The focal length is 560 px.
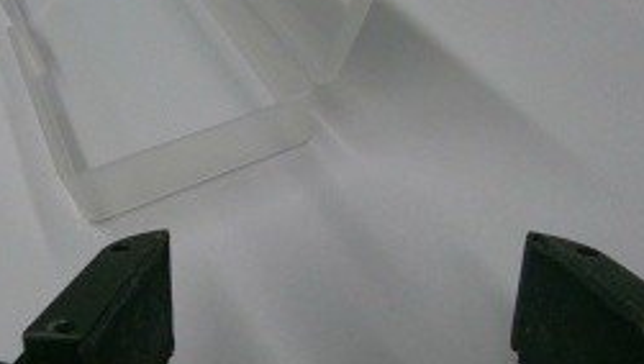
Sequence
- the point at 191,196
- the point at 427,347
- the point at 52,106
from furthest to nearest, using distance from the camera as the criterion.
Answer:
the point at 52,106
the point at 191,196
the point at 427,347

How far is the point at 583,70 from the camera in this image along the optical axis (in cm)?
19.2

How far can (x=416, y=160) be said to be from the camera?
6.49 inches

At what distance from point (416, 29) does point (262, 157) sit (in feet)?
0.27

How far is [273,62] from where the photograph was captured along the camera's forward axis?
191 millimetres

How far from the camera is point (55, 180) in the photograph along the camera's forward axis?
0.16m

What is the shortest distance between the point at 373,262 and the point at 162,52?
0.357 feet

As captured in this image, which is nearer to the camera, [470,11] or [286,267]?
[286,267]

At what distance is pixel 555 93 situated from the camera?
18.4cm

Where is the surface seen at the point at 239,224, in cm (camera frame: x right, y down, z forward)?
(-2.2, 1.1, 14.9)

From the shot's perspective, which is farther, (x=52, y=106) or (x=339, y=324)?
(x=52, y=106)

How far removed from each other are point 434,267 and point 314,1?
0.267 feet

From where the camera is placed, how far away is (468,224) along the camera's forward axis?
0.15 meters

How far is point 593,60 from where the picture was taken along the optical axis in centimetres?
19.5

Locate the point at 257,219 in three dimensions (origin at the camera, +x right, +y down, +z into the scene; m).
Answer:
(-0.017, 0.010, 0.150)

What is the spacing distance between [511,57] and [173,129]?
11.5 centimetres

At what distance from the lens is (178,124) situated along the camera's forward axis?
0.17 meters

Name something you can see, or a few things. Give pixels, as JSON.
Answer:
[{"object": "clear plastic box", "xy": [155, 73]}]
